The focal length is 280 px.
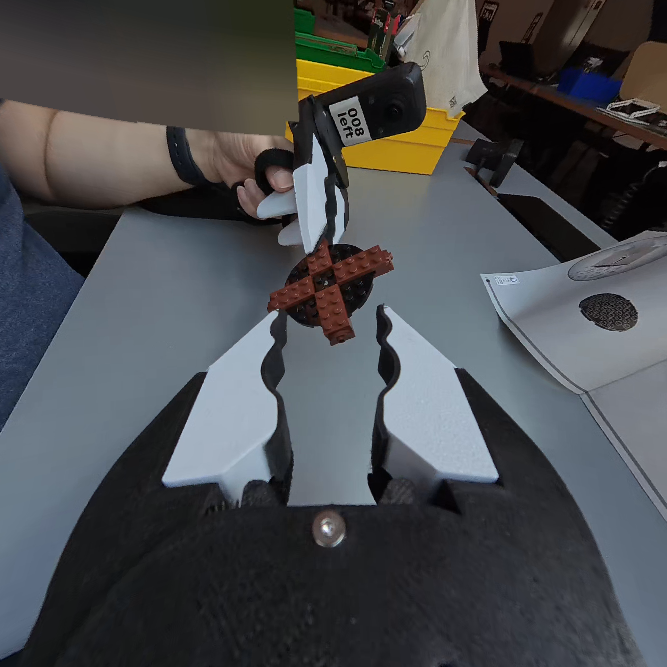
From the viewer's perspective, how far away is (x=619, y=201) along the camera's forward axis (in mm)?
1369

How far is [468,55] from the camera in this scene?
40.9 cm

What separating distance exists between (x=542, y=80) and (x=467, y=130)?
6.587 feet

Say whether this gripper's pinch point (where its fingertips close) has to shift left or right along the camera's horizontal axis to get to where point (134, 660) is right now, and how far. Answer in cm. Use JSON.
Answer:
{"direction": "left", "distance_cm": 2.5}

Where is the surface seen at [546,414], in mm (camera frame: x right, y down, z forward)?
(183, 70, 240)

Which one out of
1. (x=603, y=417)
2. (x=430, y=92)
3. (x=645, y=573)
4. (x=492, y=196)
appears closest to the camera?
(x=645, y=573)

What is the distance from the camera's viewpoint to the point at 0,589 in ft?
0.429

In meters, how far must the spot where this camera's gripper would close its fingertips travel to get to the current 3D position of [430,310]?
0.182

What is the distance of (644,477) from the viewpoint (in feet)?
0.696

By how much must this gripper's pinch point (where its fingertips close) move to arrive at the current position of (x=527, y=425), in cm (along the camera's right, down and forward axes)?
(16.1, 8.9, 7.7)

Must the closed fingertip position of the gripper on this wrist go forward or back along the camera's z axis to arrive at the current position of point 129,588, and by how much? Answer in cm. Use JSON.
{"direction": "back", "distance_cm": 11.0}

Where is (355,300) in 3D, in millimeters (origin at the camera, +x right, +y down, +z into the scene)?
(13, -20, 168)

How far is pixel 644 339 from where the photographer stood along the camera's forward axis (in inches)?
8.44

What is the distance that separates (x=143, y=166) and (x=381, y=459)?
1.200 feet

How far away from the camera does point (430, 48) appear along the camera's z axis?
0.475 m

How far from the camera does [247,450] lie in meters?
0.067

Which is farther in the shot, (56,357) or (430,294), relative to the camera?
(430,294)

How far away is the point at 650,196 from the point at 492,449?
2.003 meters

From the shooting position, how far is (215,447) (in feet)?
0.225

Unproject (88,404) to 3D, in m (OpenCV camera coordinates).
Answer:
(-0.164, 0.048, 0.188)

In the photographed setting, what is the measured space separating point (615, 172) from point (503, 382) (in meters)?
2.160

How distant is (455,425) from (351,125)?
287 millimetres

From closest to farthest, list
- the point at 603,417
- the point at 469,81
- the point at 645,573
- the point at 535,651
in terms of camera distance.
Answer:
the point at 535,651 → the point at 645,573 → the point at 603,417 → the point at 469,81

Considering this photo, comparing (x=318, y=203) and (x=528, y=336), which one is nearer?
(x=318, y=203)

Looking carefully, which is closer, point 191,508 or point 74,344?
point 191,508

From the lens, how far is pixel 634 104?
4.810 ft

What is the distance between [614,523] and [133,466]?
0.949ft
